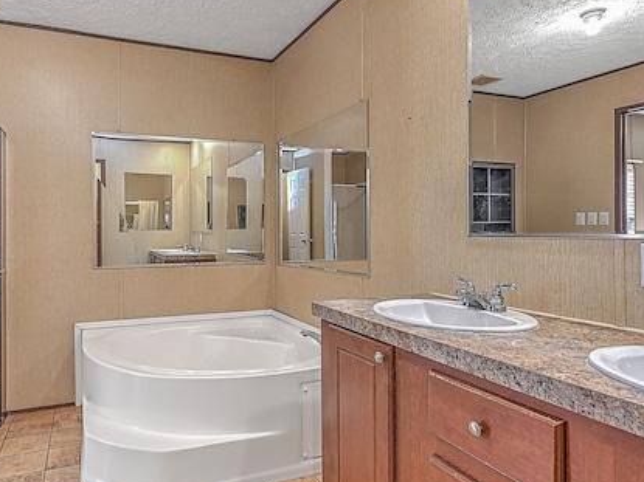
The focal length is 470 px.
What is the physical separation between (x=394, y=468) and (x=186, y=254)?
2.46 metres

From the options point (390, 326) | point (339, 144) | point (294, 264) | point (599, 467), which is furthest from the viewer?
point (294, 264)

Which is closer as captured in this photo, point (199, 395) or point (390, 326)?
point (390, 326)

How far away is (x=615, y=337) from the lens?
4.45 feet

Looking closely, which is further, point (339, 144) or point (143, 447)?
point (339, 144)

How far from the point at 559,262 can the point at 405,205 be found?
81 centimetres

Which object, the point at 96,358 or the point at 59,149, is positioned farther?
the point at 59,149

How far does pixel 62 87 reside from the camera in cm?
306

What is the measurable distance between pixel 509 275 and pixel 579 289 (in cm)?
26

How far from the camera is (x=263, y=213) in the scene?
379 cm

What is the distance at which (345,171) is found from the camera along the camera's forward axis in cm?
282

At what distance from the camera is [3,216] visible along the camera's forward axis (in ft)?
9.44

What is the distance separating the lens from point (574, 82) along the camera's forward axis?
163cm

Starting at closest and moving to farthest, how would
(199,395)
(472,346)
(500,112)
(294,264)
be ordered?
(472,346)
(500,112)
(199,395)
(294,264)

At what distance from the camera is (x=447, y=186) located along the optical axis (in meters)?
2.07

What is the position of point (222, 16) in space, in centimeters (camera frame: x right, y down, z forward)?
(-64, -143, 296)

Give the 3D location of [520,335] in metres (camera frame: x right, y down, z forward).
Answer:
(0.53, 0.26, 1.34)

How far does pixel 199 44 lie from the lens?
3.37m

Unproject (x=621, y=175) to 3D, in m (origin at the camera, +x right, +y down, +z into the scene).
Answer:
(0.87, -0.19, 1.49)

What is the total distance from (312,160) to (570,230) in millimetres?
1853

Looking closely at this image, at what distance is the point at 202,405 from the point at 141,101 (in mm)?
2238

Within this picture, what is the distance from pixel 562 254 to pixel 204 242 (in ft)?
8.40

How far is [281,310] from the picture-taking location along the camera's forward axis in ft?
12.0
